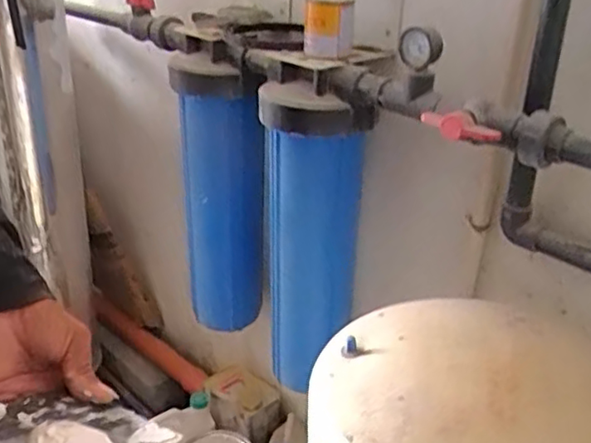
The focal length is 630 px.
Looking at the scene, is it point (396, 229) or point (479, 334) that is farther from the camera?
point (396, 229)

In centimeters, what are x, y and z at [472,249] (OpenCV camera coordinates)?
(26.9, 4.2, 95.1)

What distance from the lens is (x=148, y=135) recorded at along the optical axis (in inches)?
72.23

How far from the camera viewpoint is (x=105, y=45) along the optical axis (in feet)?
5.88

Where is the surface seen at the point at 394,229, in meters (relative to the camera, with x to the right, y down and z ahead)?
(0.163, 0.013, 1.032)

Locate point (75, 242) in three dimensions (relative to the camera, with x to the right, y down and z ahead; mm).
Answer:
(-547, 53, 1588)

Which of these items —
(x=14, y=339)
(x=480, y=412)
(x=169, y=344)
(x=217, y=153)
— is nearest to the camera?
(x=14, y=339)

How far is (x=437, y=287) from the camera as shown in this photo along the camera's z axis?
3.283 ft

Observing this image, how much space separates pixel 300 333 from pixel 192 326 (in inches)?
33.39

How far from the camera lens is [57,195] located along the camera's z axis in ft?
5.02

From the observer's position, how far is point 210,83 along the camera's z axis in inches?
44.66

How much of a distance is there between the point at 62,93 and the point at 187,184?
0.50 m

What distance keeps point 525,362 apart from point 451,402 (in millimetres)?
122

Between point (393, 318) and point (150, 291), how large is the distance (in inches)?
49.53

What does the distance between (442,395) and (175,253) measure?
138.7 cm

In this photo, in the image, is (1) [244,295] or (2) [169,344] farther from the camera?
(2) [169,344]

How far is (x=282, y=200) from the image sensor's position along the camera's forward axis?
3.398 feet

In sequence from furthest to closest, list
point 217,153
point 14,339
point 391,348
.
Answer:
point 217,153
point 391,348
point 14,339

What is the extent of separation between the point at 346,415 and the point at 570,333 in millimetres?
392

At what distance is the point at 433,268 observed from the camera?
1.00 metres

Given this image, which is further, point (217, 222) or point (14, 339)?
point (217, 222)

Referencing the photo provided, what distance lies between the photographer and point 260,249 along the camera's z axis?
1288 millimetres

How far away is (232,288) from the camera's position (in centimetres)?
130.2
